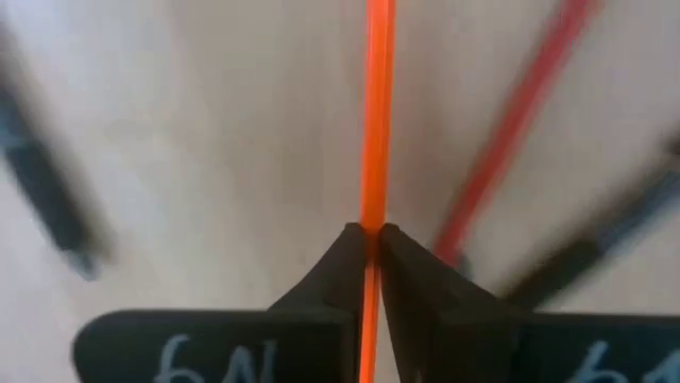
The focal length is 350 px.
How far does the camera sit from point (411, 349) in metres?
0.076

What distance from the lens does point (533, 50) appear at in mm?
92

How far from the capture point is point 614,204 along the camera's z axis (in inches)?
4.08

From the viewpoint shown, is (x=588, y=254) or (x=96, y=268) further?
(x=96, y=268)

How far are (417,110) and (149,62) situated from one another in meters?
0.082

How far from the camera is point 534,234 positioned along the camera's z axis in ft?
0.359

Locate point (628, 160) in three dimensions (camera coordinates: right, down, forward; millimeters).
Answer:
(84, -9, 99)

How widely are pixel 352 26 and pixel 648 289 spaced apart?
12.6cm

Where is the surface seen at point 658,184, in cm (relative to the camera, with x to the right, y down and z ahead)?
(9.2, -0.2, 9.9)

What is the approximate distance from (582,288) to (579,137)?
5.2 cm

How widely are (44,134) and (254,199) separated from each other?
7.5 cm

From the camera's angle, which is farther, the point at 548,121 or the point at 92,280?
the point at 92,280

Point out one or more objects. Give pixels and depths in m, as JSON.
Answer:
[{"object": "orange pencil", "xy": [375, 117], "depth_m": 0.098}, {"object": "dark pen", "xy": [578, 261], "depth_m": 0.109}]

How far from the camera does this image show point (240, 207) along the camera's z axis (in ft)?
0.385

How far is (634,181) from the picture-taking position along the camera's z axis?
0.101 metres

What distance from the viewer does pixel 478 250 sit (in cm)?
11.3

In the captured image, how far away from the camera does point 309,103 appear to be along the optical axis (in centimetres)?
10.3

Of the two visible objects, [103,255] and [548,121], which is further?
[103,255]
